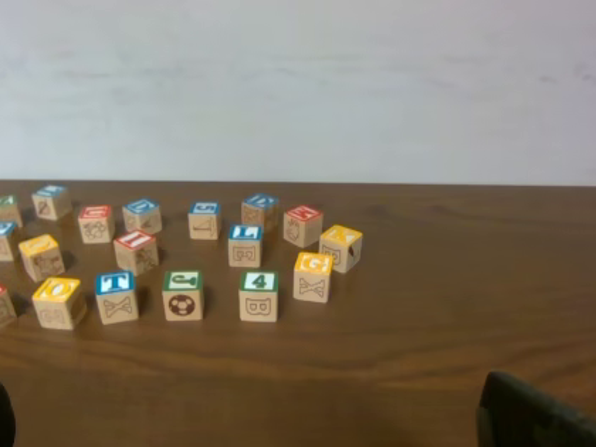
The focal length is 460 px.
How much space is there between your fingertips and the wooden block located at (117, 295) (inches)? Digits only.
11.3

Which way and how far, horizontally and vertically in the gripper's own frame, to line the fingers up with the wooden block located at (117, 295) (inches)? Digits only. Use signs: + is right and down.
[-3.8, 4.4]

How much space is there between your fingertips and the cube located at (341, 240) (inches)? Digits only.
13.5

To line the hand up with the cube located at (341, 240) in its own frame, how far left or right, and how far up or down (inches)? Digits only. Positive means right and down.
[3.7, 3.7]

